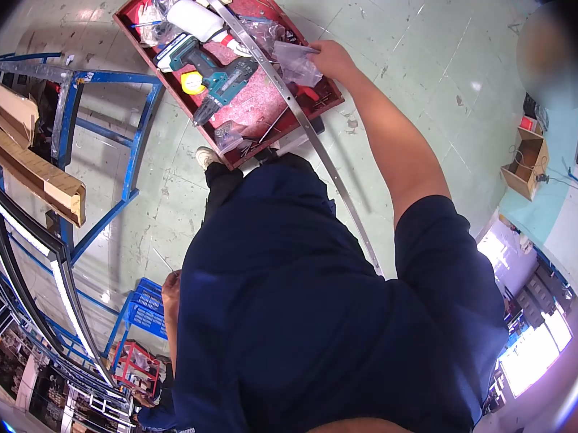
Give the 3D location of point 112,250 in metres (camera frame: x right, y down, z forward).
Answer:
(-1.549, 0.297, 1.486)

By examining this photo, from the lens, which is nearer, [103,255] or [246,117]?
[246,117]

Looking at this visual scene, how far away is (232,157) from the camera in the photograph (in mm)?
577

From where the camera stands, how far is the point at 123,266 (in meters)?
1.569

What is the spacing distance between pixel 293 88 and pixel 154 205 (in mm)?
1263

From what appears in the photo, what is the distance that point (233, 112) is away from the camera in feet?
1.801

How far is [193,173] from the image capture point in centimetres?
126.5

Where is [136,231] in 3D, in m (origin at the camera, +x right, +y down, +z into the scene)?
(-1.166, 0.111, 1.412)

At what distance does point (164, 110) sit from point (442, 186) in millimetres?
1365

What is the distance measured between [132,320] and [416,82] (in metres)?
3.114

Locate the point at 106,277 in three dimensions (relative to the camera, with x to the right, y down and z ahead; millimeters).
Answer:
(-1850, 615, 1632)

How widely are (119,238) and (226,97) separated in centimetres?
162.3

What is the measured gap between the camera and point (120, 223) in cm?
134.9

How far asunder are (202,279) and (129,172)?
1.153m

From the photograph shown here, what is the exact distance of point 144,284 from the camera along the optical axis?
158.2cm

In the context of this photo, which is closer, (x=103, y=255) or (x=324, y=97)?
(x=324, y=97)

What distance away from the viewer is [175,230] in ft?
4.827

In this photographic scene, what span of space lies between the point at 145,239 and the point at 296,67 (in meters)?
1.608

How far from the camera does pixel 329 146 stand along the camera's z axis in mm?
1286

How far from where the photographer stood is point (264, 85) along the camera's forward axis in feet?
1.702
